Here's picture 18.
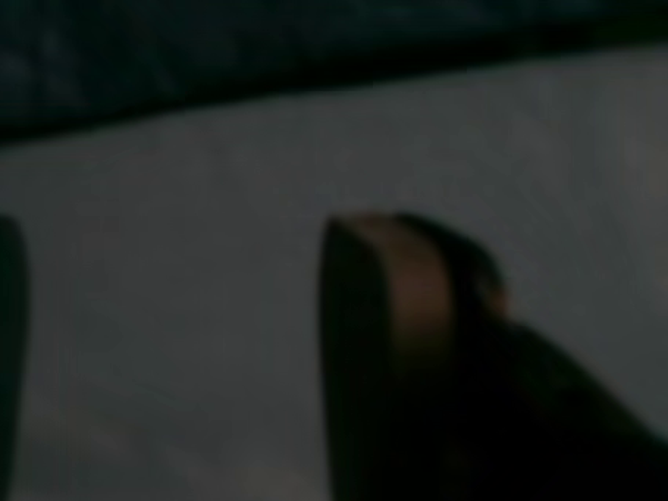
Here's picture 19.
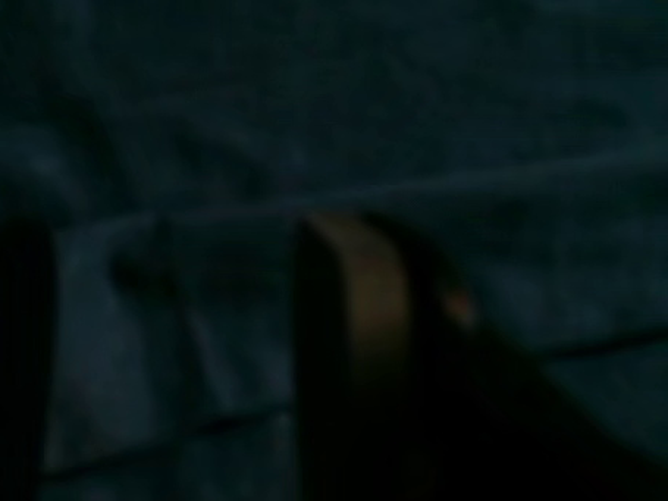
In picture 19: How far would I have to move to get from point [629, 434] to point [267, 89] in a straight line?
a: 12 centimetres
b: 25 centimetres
a
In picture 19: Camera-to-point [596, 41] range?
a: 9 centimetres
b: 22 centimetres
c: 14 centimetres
b
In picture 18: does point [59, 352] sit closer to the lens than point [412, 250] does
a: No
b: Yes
a
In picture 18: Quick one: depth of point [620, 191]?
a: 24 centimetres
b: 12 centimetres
a
